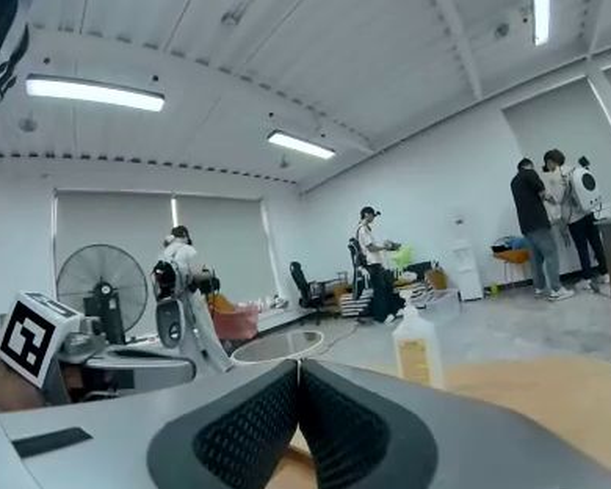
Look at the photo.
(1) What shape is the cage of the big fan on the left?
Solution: The fan's cage is round.
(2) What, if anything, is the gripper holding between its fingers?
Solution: The gripper isn't holding anything.
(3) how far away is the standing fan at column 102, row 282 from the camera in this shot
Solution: ~1.60 meters
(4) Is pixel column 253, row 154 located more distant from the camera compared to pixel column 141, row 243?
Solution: Yes
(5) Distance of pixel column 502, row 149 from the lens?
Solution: ~2.62 meters
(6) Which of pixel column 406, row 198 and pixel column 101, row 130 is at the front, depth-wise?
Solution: Pixel column 101, row 130
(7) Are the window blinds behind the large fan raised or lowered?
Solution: The blinds are lowered.
